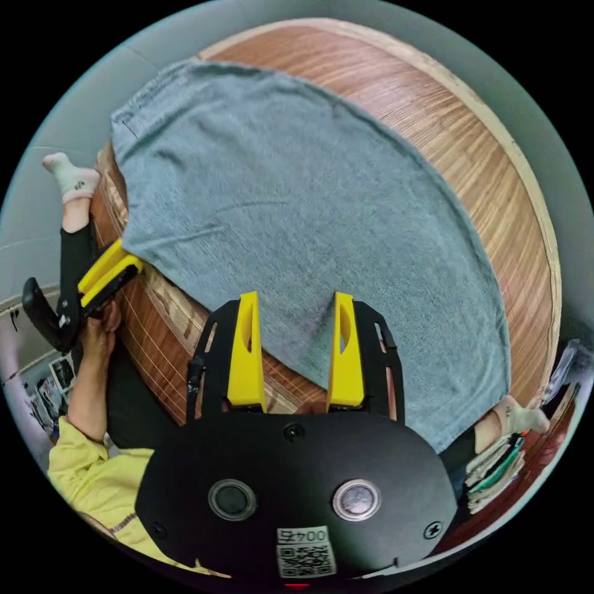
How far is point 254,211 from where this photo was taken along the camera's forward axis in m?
0.192

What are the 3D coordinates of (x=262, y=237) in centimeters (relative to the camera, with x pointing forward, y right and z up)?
(19.7, -4.4, 7.5)

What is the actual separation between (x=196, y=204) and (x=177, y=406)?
16.22 inches

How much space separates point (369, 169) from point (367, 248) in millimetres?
104

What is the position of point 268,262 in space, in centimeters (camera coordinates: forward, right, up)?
(20.1, -3.7, 4.5)

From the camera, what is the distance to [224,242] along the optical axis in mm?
201

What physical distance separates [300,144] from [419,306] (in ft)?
0.867

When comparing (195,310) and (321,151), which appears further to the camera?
(195,310)

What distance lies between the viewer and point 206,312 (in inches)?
8.98

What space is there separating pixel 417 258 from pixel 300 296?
0.158 metres

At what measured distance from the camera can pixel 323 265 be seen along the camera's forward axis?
0.197 metres

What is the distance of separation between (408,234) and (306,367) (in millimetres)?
217

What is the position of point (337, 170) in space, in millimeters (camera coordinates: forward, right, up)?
(173, 47, 158)

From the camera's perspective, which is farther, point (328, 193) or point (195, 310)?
point (195, 310)

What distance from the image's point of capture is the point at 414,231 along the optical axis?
0.178 metres

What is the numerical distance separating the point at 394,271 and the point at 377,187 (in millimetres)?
107

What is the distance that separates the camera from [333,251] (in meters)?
0.193

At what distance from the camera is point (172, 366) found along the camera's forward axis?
0.829 ft

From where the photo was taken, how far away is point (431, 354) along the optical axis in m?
0.210

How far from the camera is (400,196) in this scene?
0.171 meters

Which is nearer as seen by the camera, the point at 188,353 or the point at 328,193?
the point at 328,193
